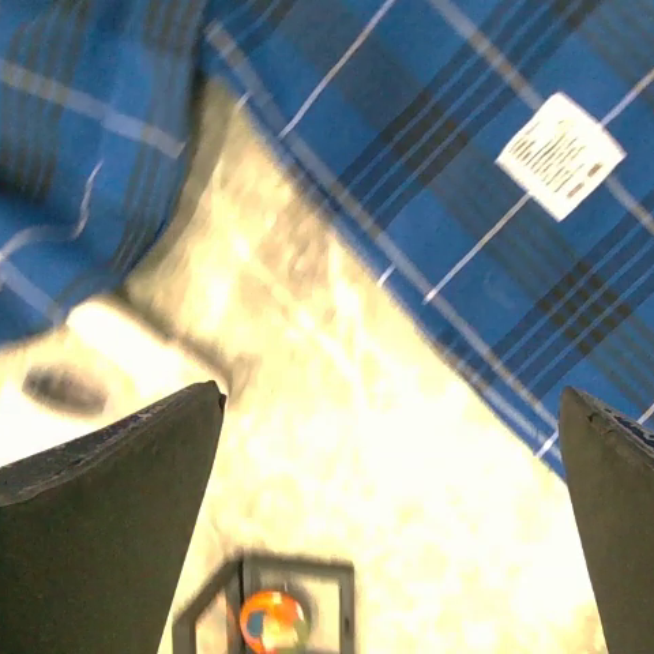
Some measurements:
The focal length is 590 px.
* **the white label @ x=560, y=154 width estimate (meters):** 0.049
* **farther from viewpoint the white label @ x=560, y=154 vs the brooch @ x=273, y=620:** brooch
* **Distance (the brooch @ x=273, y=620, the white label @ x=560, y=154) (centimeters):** 31.4
